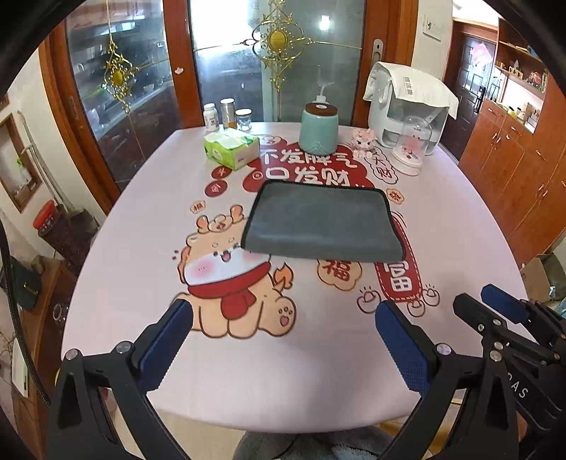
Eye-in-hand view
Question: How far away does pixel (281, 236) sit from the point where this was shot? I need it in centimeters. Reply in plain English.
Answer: Pixel (281, 236) is at a depth of 38.3 cm.

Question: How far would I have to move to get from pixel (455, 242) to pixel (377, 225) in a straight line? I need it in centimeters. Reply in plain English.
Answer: The 3D distance between pixel (455, 242) and pixel (377, 225) comes to 22.7 cm.

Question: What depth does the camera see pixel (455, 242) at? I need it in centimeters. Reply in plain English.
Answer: The scene depth at pixel (455, 242) is 40.1 cm.

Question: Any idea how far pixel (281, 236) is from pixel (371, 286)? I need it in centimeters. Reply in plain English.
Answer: The segment joining pixel (281, 236) and pixel (371, 286) has a length of 18.1 cm.

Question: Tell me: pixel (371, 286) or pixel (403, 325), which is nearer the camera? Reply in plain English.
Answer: Pixel (371, 286) and pixel (403, 325) differ in depth, and the closer of them is pixel (403, 325).

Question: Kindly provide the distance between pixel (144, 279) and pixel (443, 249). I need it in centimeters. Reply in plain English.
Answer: As the crow flies, pixel (144, 279) to pixel (443, 249) is 62.5 cm.

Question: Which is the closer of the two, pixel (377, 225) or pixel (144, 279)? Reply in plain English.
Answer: In this photo, of pixel (377, 225) and pixel (144, 279), the one closer to the camera is pixel (144, 279).

